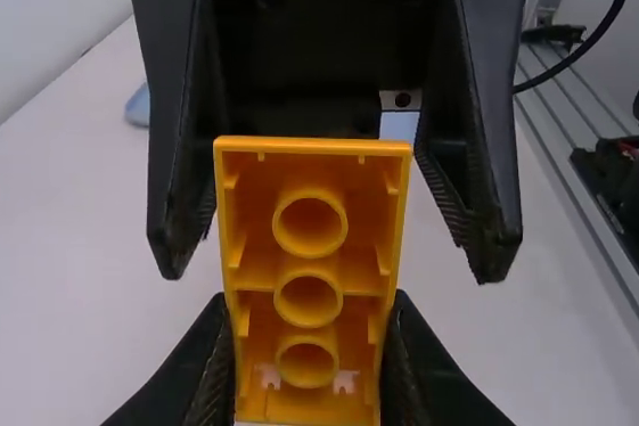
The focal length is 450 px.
Question: Are the gripper fingertips closer than 6 centimeters to the yellow-orange hard plastic block located at (312, 209)?
Answer: Yes.

